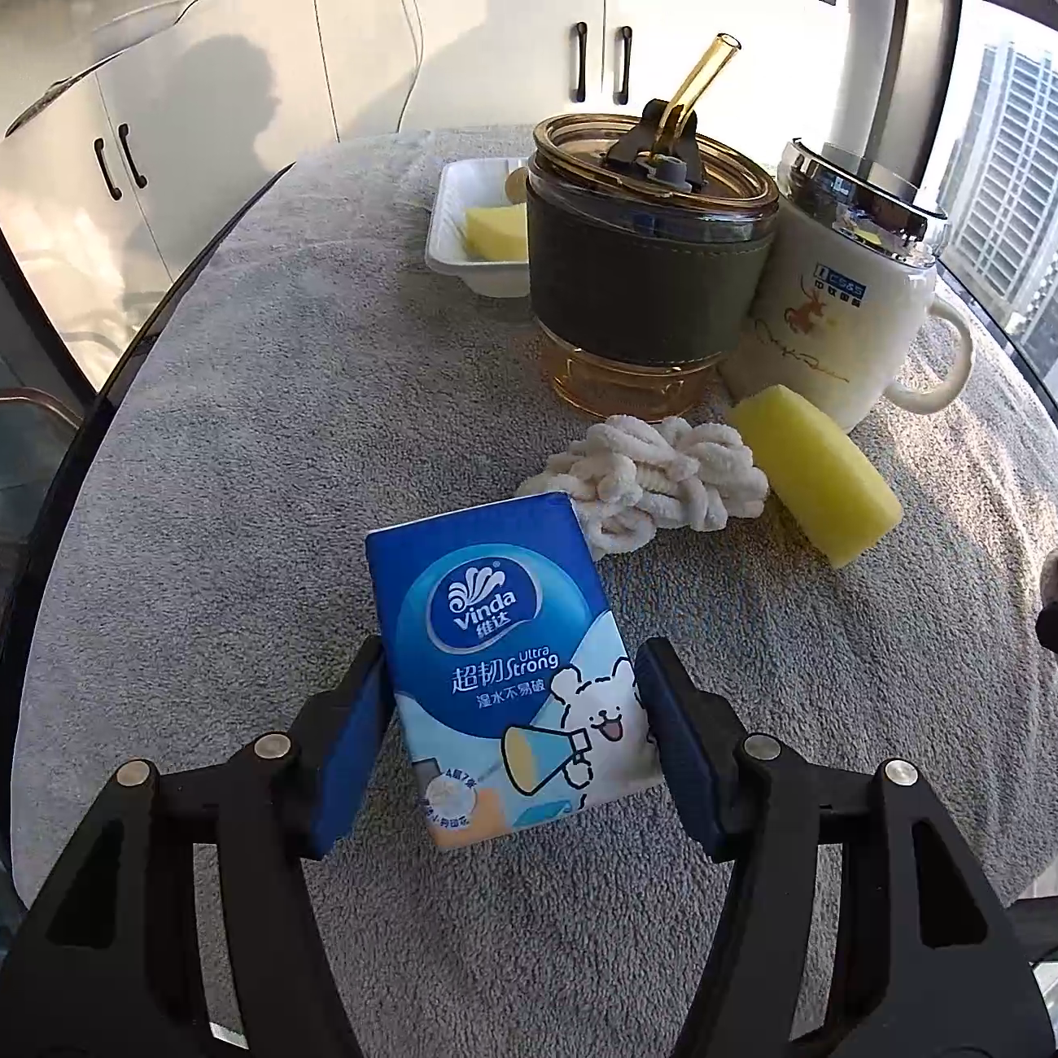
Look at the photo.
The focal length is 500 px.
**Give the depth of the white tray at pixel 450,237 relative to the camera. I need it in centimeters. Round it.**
25

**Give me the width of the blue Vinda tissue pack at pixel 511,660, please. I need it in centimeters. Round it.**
5

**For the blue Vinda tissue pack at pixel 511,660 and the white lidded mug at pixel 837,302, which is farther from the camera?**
white lidded mug

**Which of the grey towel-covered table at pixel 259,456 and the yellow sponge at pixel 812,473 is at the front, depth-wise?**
yellow sponge

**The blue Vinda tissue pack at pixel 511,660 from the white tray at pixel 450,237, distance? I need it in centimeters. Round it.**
25

